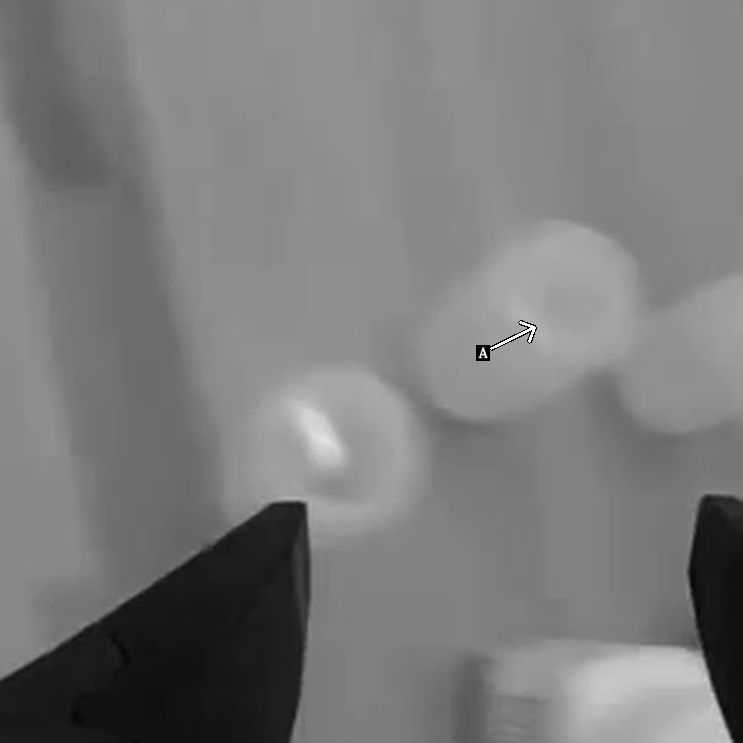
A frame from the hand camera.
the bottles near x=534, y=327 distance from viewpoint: 18.8 centimeters
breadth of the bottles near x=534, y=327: 3.1 centimeters
